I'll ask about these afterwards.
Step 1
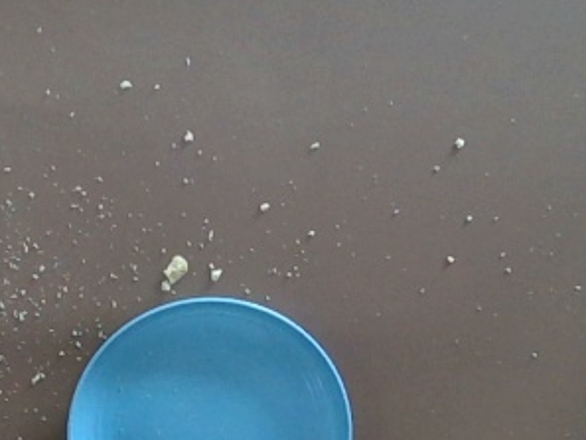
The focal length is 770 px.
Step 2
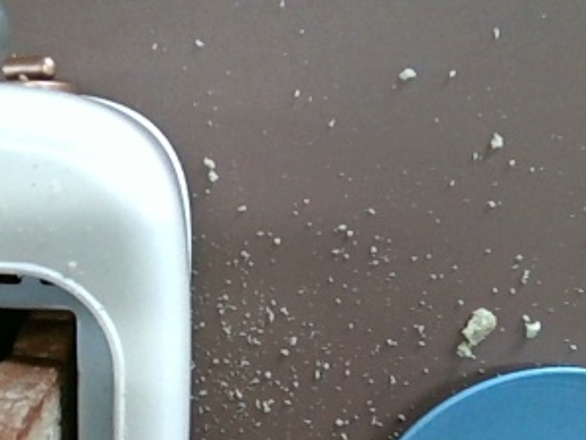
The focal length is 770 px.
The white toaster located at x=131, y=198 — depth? 20.9 centimeters from the camera.
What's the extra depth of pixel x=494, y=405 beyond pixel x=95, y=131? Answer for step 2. 18.1 centimeters behind.
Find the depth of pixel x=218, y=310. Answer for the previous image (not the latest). It's about 51.9 centimeters away.
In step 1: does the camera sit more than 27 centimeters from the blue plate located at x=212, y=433 Yes.
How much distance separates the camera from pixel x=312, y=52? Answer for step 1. 53.9 centimeters.
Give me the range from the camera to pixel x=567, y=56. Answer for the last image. Roughly 39.3 centimeters from the viewpoint.
